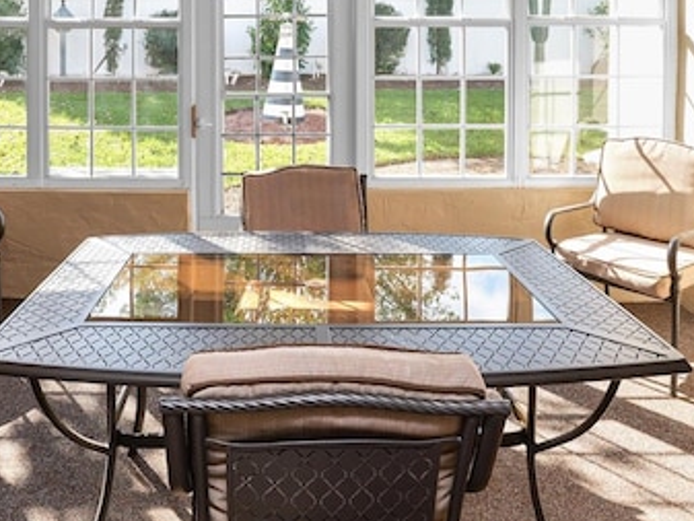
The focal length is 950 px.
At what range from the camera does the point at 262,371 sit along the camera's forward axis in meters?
1.59

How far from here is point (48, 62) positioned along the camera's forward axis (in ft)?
18.9

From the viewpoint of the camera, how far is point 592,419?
2597 millimetres

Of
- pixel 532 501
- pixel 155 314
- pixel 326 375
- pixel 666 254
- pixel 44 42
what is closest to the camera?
pixel 326 375

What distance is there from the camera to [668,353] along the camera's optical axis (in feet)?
7.30

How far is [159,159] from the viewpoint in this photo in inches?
231

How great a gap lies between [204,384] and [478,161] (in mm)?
4588

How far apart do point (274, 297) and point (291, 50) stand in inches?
135

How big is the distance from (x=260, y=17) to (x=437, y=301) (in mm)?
3574

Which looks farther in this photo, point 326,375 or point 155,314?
point 155,314

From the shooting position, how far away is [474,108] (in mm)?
5930

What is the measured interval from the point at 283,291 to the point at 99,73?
3527 mm

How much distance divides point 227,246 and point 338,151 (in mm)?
2614

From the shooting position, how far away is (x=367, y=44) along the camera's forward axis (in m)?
5.78

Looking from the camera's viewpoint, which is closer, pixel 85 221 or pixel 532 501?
pixel 532 501

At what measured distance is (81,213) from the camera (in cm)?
571

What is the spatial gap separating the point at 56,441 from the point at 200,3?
3.11m

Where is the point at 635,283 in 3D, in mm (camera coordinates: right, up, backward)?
(1338, -100, -4574)

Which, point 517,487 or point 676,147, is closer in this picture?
point 517,487

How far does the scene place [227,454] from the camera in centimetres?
161

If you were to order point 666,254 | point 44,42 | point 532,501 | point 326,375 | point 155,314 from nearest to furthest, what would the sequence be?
point 326,375
point 155,314
point 532,501
point 666,254
point 44,42

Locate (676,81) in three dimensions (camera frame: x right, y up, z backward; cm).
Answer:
(198, 109, -586)

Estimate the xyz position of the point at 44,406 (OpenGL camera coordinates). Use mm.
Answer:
(-797, -385, -2483)
